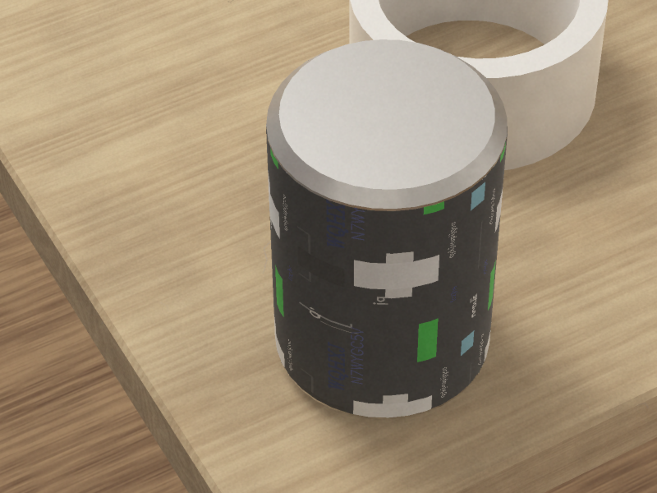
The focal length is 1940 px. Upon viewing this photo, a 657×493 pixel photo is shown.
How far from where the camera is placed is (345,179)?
57.3 cm

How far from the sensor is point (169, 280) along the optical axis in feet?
2.276

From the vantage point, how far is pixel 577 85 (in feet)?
2.355

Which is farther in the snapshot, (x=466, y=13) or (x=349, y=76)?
(x=466, y=13)

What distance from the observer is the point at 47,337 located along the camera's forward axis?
6.214 ft

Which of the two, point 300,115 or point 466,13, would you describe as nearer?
point 300,115

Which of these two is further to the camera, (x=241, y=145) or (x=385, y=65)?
(x=241, y=145)

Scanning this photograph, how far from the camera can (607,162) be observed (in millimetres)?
732

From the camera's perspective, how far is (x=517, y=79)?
2.282ft

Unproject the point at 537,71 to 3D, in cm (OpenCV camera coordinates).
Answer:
(7.5, -6.3, 69.6)

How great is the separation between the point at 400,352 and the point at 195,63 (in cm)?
19.9

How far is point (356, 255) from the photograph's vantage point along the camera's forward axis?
0.588m

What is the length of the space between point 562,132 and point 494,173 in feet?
0.491

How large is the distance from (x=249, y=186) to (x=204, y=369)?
8.8 centimetres

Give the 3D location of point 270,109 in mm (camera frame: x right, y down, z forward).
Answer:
(-18, -42, 598)

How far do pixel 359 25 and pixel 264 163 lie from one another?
64mm

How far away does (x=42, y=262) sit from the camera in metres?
1.960
